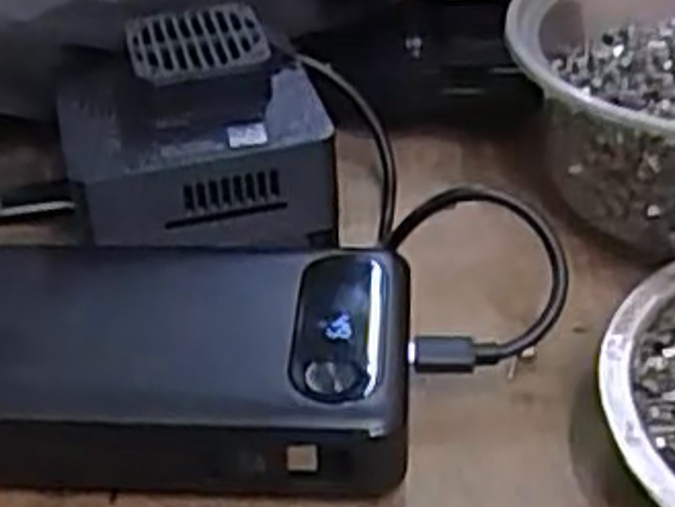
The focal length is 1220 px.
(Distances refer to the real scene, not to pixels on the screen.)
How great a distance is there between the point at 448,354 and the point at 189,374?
0.220 ft

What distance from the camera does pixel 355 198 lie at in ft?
1.32

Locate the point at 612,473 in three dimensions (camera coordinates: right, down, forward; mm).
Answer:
(65, 52, 297)

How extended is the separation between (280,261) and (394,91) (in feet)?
0.33

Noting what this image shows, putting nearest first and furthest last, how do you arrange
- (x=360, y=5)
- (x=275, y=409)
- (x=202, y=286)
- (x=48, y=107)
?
(x=275, y=409) < (x=202, y=286) < (x=48, y=107) < (x=360, y=5)

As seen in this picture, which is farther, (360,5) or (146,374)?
(360,5)

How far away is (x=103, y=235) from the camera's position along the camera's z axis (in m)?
0.34

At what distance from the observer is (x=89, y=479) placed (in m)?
0.30

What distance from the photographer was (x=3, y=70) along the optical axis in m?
0.37

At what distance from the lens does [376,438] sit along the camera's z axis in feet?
0.92

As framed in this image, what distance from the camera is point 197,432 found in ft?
0.93

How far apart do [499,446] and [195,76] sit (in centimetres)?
13.5

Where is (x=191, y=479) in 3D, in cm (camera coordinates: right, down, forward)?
(-3.5, 5.4, 29.2)

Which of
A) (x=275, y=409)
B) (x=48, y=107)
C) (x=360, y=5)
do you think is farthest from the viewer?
(x=360, y=5)

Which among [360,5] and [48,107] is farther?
[360,5]

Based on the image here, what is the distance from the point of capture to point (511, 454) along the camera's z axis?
30.7 centimetres

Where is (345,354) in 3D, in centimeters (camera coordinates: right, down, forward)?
(0.2, 2.4, 29.9)

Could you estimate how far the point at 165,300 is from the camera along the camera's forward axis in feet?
1.06

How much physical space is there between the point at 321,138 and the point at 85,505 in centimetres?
12.1

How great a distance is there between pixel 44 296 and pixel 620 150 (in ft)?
0.52

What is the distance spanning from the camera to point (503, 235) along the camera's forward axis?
1.192 feet

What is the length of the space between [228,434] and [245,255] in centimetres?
6.8

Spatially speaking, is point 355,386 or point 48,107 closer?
point 355,386
